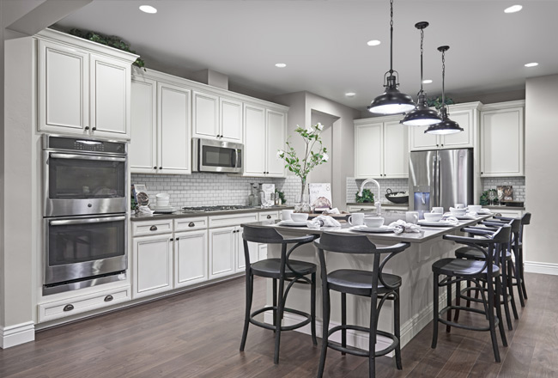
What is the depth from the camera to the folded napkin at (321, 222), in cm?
312.5
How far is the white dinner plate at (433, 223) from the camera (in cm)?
325.6
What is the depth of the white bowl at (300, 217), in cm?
314.8
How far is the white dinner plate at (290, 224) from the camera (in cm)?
314.3
